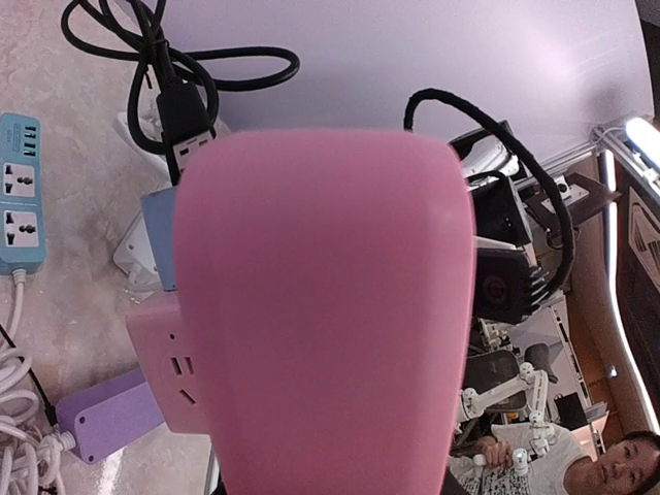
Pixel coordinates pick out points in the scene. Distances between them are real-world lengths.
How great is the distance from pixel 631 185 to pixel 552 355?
198.5cm

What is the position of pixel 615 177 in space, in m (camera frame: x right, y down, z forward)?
(3.204, -0.793, 3.190)

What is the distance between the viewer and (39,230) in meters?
0.252

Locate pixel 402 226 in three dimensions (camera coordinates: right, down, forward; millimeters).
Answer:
(8, -2, 40)

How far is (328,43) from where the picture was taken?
62.3 centimetres

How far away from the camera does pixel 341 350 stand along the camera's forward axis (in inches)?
1.72

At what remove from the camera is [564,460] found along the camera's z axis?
77.3 cm

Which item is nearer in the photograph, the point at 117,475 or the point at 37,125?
the point at 117,475

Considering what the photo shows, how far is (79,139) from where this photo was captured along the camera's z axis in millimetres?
353

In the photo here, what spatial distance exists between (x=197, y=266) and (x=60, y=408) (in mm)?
277

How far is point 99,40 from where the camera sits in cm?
41.9

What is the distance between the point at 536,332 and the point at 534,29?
3.485 m

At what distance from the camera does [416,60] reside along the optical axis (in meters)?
0.639

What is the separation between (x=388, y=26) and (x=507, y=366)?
2.099 metres

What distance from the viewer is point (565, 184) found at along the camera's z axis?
78.6 centimetres

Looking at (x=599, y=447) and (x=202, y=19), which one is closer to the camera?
(x=202, y=19)

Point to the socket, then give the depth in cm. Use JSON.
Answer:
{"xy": [175, 387], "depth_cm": 12.2}

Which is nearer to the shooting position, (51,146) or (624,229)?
(51,146)
